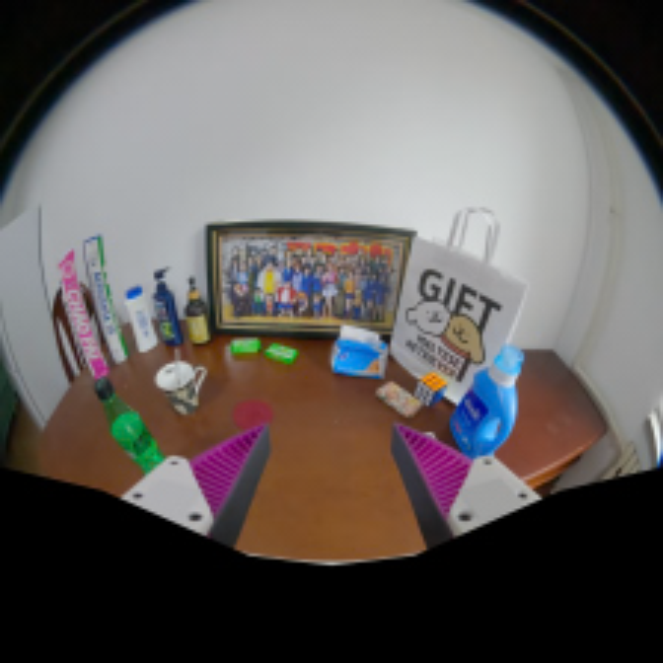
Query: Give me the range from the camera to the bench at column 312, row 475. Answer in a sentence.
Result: Along the camera's viewing axis, the bench at column 312, row 475 is 42.2 centimetres out.
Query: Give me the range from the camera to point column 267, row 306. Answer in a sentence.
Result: Along the camera's viewing axis, point column 267, row 306 is 76.9 centimetres out.
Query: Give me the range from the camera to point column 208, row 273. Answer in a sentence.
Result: Along the camera's viewing axis, point column 208, row 273 is 69.9 centimetres out.
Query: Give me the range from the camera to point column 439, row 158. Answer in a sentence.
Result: Along the camera's viewing axis, point column 439, row 158 is 62.8 centimetres out.
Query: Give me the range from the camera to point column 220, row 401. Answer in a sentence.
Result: Along the camera's viewing axis, point column 220, row 401 is 55.4 centimetres out.
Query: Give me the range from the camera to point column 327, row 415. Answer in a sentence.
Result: Along the camera's viewing axis, point column 327, row 415 is 55.1 centimetres out.
